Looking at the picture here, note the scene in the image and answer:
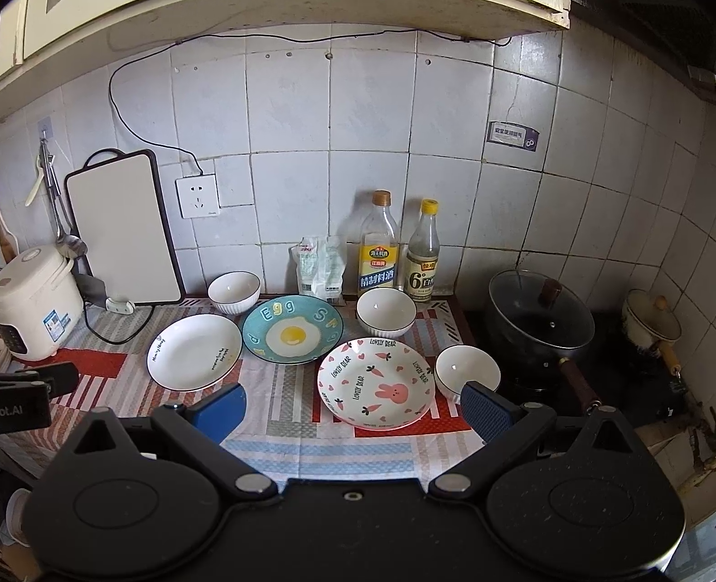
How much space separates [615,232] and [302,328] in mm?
852

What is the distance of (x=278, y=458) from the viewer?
45.7 centimetres

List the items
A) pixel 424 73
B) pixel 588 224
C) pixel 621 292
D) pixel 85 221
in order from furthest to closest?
1. pixel 621 292
2. pixel 588 224
3. pixel 85 221
4. pixel 424 73

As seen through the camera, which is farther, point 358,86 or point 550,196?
point 550,196

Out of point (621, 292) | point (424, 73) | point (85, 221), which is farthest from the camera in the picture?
point (621, 292)

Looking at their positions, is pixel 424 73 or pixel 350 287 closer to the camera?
pixel 424 73

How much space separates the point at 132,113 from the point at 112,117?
53 mm

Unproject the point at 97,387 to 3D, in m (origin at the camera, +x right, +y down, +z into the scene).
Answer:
(-0.535, 0.190, 0.518)

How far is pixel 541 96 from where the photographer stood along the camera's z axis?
52.6 centimetres

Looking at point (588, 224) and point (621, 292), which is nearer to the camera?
point (588, 224)

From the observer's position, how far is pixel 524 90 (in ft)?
1.72

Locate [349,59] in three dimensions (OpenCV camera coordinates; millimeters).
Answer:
(-14, -410, 495)

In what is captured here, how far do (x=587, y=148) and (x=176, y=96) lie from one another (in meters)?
0.86

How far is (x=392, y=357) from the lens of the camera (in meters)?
0.62

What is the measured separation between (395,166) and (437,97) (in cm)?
16.1

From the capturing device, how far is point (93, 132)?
1.637 feet

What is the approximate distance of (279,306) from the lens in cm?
71.3

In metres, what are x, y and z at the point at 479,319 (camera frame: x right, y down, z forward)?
(0.305, 0.070, 0.810)

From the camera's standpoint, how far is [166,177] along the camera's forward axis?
594 millimetres

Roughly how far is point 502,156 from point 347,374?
0.53 m

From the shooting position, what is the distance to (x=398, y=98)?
0.54 meters

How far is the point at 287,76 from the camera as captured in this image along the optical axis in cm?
50.6

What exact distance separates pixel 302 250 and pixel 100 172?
0.50 meters
